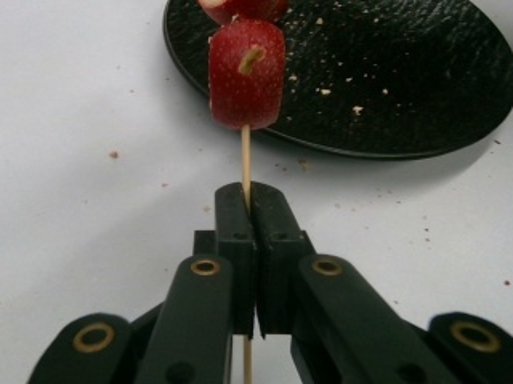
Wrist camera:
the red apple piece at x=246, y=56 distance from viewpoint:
0.109 m.
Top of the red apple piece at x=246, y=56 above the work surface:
0.077 m.
